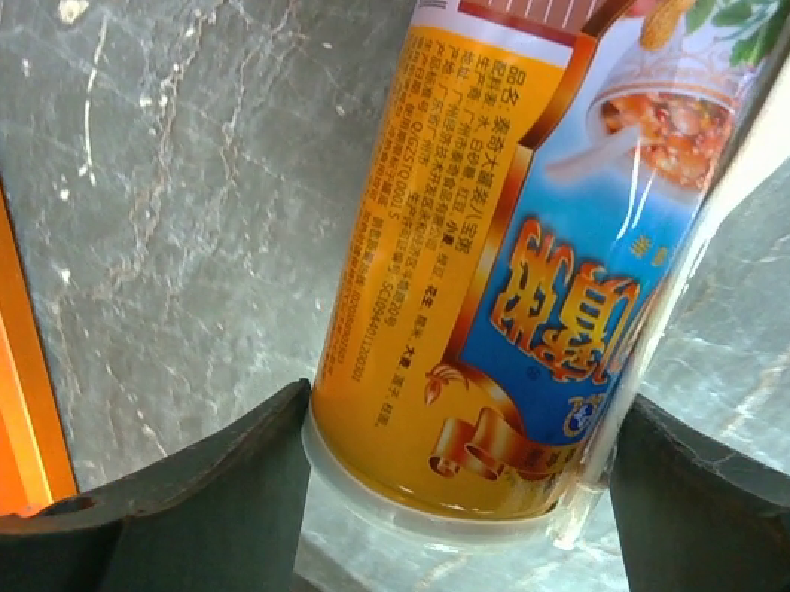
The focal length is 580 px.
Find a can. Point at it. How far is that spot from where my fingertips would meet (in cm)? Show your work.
Where the fingertips would meet: at (459, 403), depth ≈ 14.9 cm
Can: at (561, 112), depth ≈ 9.0 cm
Forward = object depth - fingertip depth = 9.0 - 14.9 = -5.9 cm
Right of the fingertips ≈ 1.7 cm
Down from the fingertips ≈ -5.2 cm
Distance = √(forward² + right² + down²) = √((-5.9)² + 1.7² + (-5.2)²) = 8.0 cm
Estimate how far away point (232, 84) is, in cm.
15.5
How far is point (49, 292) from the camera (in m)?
0.18
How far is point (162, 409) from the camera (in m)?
0.20
